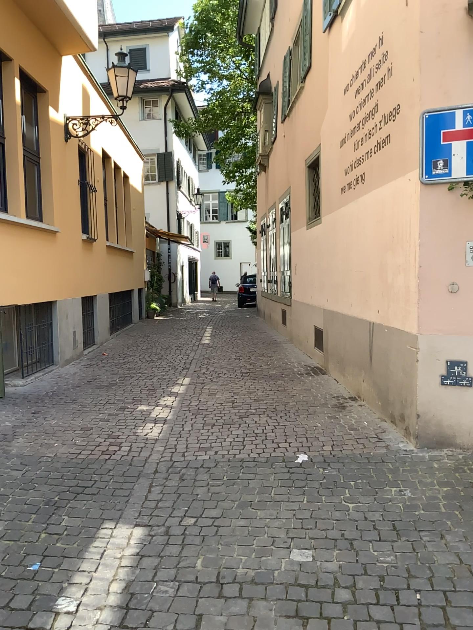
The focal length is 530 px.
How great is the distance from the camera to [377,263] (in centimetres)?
489

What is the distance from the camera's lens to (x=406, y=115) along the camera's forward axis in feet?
13.7

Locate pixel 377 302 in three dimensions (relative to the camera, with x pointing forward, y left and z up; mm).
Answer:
(4926, -1308, 98)

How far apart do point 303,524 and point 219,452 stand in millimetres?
1343

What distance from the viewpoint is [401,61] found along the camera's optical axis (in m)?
4.22

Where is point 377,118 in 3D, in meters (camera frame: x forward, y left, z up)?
(4.80, -1.28, 1.79)

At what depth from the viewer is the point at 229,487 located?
359cm

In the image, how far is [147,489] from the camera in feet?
11.8

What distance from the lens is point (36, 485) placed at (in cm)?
362

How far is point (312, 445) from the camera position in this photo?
437cm

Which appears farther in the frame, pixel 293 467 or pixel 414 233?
pixel 414 233

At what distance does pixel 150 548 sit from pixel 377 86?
14.1 ft

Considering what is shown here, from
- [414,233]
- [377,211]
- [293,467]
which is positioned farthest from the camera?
[377,211]

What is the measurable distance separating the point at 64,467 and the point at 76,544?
3.72ft

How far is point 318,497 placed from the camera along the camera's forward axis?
3383mm

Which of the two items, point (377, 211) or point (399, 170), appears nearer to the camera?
point (399, 170)

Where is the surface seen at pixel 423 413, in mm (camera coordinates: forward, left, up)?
(4262, -1512, -815)

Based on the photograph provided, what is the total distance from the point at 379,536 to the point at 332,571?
1.41ft

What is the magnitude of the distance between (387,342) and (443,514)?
191 cm

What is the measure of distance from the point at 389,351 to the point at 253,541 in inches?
93.7

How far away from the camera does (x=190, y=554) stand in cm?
277

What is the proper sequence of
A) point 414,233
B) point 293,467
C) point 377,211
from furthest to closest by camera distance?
point 377,211 > point 414,233 > point 293,467
